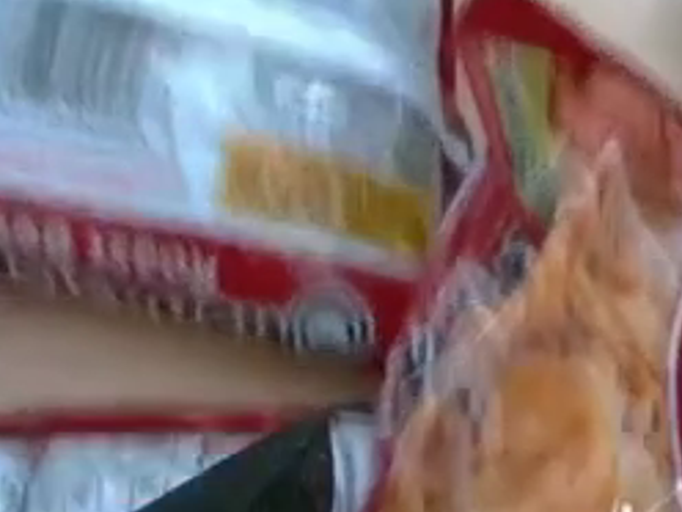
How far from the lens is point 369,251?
15.5 cm

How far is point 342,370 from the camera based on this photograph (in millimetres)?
168

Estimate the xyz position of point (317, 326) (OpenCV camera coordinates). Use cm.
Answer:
(-0.3, 1.2, 15.5)

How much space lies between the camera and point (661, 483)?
0.116m

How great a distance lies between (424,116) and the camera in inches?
6.56

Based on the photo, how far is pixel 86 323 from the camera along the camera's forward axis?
0.555 feet

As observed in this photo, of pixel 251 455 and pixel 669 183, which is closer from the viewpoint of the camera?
pixel 251 455

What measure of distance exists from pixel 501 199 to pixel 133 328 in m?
0.071

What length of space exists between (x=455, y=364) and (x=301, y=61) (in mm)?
63

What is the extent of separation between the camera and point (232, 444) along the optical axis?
0.471ft

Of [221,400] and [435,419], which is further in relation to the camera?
[221,400]

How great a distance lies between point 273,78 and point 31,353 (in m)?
0.063

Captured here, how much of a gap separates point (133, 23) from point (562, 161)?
7.3cm

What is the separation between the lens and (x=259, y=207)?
0.500 ft

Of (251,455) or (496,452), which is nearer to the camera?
(251,455)

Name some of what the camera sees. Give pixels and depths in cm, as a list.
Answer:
- red-and-yellow packet (622, 450): 11.8 cm

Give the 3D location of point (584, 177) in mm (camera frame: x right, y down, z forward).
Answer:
(40, -13, 142)

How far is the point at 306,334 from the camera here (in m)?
0.156
